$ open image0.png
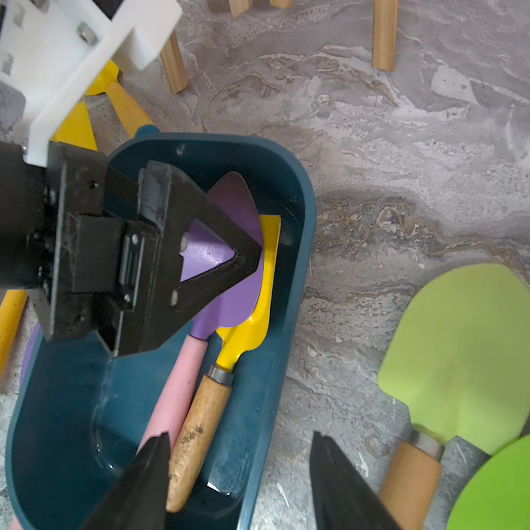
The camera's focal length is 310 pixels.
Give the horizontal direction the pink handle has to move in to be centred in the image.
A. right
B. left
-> A. right
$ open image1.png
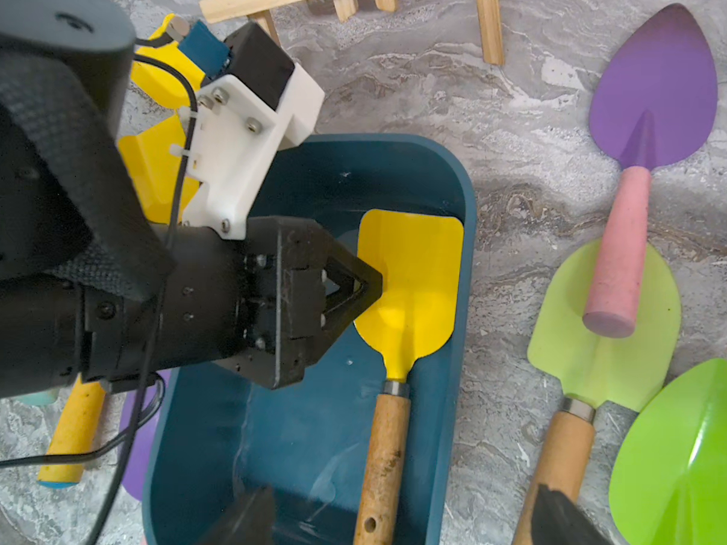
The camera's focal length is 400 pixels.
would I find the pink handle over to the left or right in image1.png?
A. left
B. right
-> B. right
